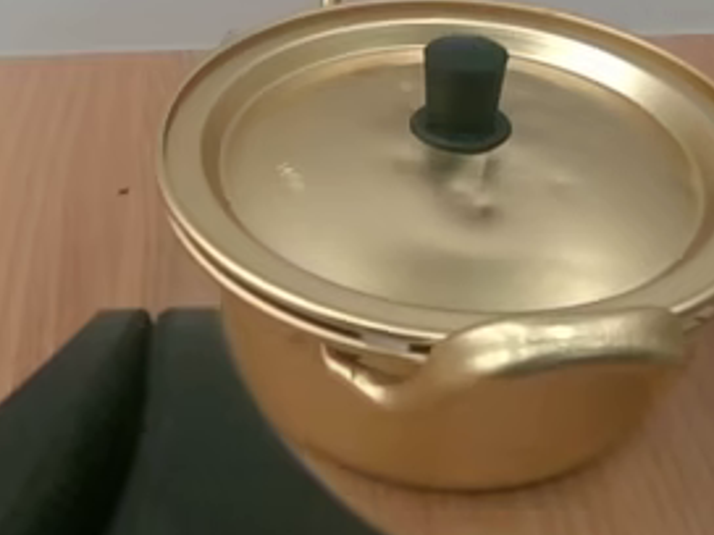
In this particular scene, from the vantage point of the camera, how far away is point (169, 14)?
1.547ft

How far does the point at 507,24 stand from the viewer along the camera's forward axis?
34.5 centimetres

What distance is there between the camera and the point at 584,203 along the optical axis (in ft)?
0.884

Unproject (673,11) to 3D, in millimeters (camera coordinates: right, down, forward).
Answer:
(154, -126, 499)

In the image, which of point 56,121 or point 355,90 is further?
point 56,121

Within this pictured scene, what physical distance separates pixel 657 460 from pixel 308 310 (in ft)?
0.404

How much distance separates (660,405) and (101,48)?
12.06 inches

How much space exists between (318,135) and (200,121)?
1.37 inches

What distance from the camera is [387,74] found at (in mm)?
325

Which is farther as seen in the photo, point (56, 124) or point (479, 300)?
point (56, 124)

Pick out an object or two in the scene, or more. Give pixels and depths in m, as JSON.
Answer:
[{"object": "pot", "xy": [473, 271], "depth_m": 0.250}]

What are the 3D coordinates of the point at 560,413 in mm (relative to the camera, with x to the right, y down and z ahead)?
(49, 35, 259)

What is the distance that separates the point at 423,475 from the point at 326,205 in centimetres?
7.6

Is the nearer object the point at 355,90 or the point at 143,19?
the point at 355,90

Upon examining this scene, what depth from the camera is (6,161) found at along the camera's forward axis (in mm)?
409

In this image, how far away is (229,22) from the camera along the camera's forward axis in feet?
1.570

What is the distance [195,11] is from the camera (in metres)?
0.472

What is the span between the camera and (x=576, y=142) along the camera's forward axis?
0.290 metres
